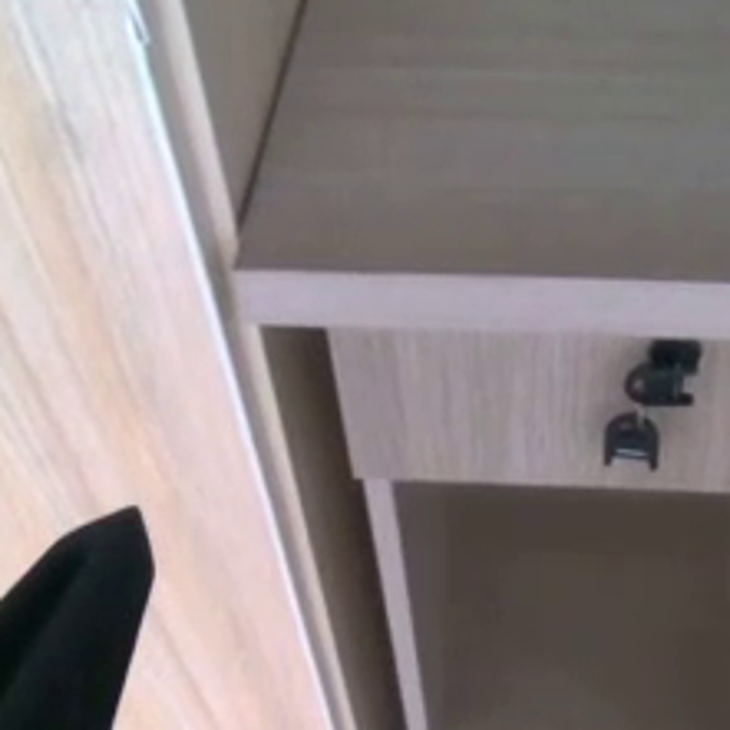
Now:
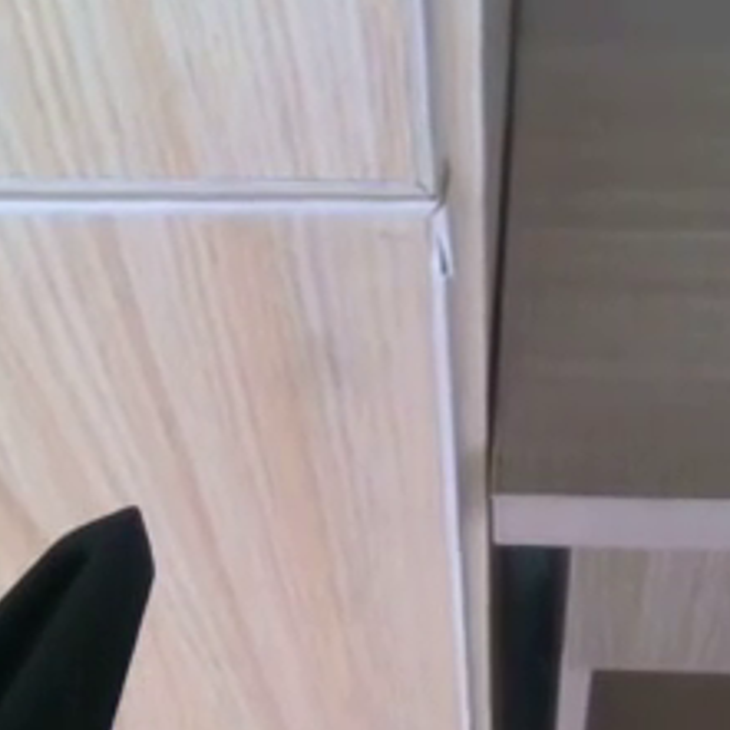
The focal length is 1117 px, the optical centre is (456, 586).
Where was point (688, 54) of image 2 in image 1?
out of view
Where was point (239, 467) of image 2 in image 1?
[15, 244]
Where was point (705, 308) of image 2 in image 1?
[447, 129]
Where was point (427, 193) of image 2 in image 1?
out of view
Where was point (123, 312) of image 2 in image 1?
out of view
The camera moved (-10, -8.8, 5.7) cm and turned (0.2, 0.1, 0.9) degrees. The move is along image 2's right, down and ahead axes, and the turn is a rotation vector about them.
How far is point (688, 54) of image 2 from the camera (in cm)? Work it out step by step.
Match in image 1: out of view, so can't triangulate
Estimated depth ≈ 50.8 cm
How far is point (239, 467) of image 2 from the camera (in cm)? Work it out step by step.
Match in image 1: (15, 244)
Lens distortion: small
With the camera's turn undone = (15, 244) rotated by (-0.2, -0.1, -0.9) degrees = (8, 255)
Disparity in x = 8 − 239 = -231 px
Pixels from centre = 8 − 456 = -448 px
Depth = (focal length × move right − pixels from centre × move ahead) / disparity = (1117 × (-10) − (-448) × 5.7) / (-231) = (-11170 − (-2553.6)) / (-231) = -8616.4 / (-231) = 37.3 cm
